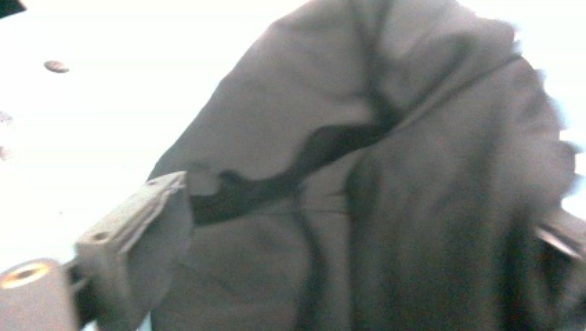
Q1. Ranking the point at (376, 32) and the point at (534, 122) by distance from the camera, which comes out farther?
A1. The point at (376, 32).

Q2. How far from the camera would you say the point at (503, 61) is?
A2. Around 8 in.

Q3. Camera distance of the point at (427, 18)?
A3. Around 8 in.

